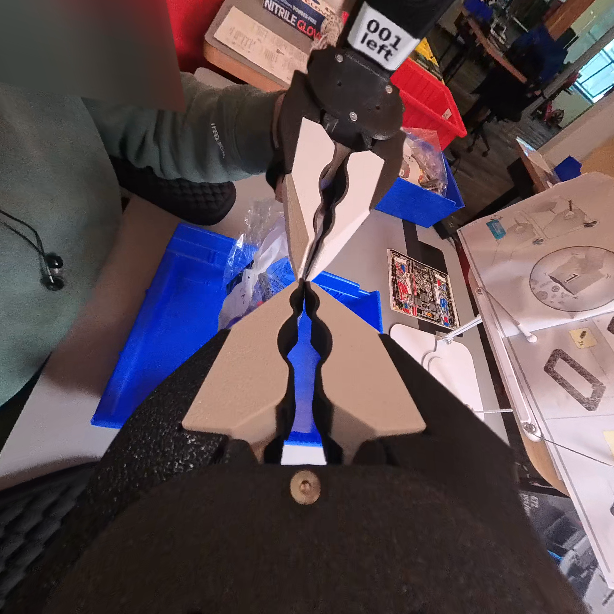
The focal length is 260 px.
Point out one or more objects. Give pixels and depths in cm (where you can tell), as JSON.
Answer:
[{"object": "bag", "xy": [255, 265], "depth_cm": 19.5}, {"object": "red bin", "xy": [428, 99]}, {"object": "sticker sheet", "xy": [420, 292], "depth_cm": 59.4}]

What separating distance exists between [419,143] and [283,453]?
764mm

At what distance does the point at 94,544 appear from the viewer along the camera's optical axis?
0.044 m

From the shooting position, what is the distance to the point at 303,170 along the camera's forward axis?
15.8cm

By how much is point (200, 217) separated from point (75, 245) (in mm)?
171

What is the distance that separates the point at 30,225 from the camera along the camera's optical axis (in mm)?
230

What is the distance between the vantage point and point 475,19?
257.3cm

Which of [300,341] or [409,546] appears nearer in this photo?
[409,546]

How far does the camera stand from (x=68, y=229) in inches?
10.59

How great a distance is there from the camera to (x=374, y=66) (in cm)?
17.8

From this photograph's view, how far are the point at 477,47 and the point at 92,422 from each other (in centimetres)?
401.4

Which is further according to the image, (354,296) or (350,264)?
(350,264)

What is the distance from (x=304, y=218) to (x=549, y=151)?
5.688m

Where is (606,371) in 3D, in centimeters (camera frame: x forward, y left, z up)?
(28.6, -33.2, -7.2)

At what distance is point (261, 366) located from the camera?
0.265ft

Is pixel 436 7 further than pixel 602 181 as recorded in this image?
No

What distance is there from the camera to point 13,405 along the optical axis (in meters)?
0.260

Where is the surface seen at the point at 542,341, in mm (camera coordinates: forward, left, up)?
(331, -303, -45)
